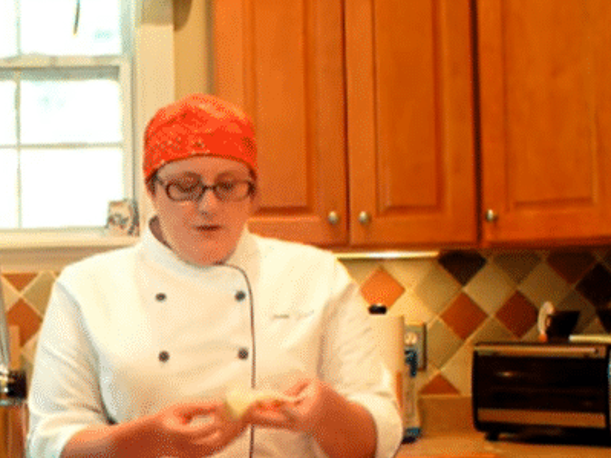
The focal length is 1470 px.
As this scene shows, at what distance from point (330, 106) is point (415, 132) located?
0.22 m

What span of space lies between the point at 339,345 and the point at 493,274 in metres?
1.76

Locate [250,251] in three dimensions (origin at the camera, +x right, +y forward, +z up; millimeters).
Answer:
(-87, 2311, -36)

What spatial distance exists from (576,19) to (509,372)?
843 mm

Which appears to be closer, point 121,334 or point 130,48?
point 121,334

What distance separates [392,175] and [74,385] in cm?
154

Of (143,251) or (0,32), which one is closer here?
(143,251)

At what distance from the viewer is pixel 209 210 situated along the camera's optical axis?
2150 mm

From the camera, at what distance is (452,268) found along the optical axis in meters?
3.96

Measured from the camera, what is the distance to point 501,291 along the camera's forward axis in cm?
397

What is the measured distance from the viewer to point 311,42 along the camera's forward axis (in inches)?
141

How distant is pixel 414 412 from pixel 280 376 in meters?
1.47

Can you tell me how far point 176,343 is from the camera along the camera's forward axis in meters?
2.25

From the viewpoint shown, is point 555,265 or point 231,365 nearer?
point 231,365

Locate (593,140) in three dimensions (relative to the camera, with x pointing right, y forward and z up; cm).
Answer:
(65, 337, 20)

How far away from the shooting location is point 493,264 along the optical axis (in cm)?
398

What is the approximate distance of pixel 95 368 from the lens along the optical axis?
7.36ft

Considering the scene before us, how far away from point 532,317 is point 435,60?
2.60ft

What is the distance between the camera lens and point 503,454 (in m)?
3.30

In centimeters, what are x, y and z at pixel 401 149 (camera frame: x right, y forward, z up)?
(23, 359, 19)

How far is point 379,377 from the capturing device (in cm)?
223
